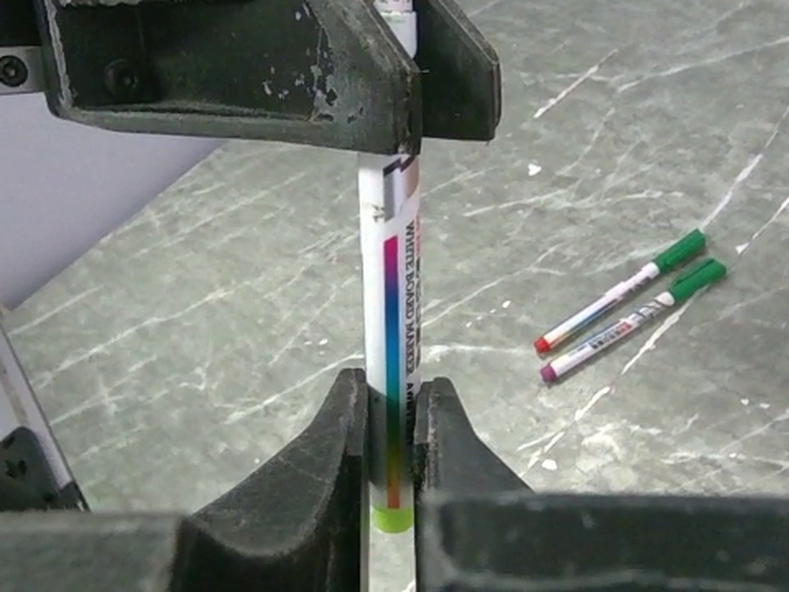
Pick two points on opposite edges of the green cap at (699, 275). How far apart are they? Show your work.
True span: about 3.9 cm
Edge pixels: (671, 293), (722, 263)
Span in the image = sqrt((722 - 671)^2 + (293 - 263)^2) = 59 px
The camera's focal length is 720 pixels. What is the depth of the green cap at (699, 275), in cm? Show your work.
Distance from the camera = focal length * true span / span in the image = 720 * 3.9 / 59 = 47.6 cm
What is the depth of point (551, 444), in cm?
44.5
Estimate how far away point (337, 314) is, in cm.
56.6
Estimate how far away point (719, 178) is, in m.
0.53
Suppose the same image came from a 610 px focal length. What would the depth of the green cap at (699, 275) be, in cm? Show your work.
Distance from the camera = focal length * true span / span in the image = 610 * 3.9 / 59 = 40.3 cm
